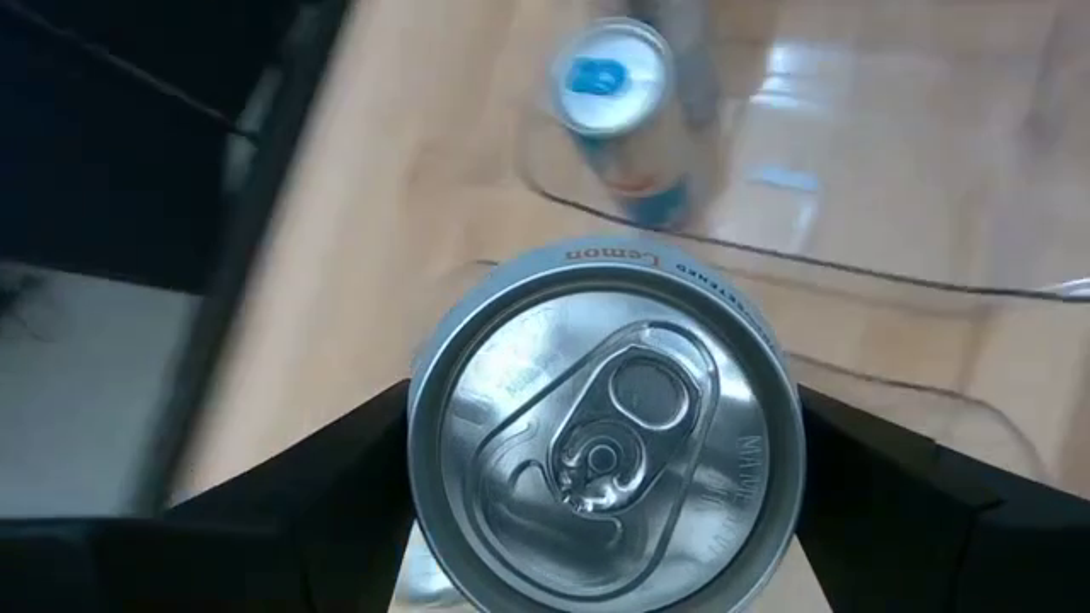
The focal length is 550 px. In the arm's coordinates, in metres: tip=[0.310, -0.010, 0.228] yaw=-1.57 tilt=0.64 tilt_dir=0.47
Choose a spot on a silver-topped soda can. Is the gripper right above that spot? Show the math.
Silver-topped soda can: pixel (607, 452)
Where the gripper would land: (600, 408)
Error right in the image ≈ 0.007 m
Error up in the image ≈ -0.007 m
Image right, in the arm's axes = (cos(yaw), sin(yaw)) = (cos(-1.57), sin(-1.57)) = (0.001, -1.000)
Image up, in the arm's axes = (-sin(yaw), cos(yaw)) = (1.000, 0.001)
Move = error right × image right + error up × image up = 0.007 × (0.001, -1.000) + (-0.007) × (1.000, 0.001) = (-0.007, -0.007) m
Goal = tip + move = (0.310, -0.010) + (-0.007, -0.007) = (0.303, -0.017) m
Length of the move = √((-0.007)² + (-0.007)²) = 0.010 m
Lined up (within 0.02 m)? 0.010 < 0.02, so yes
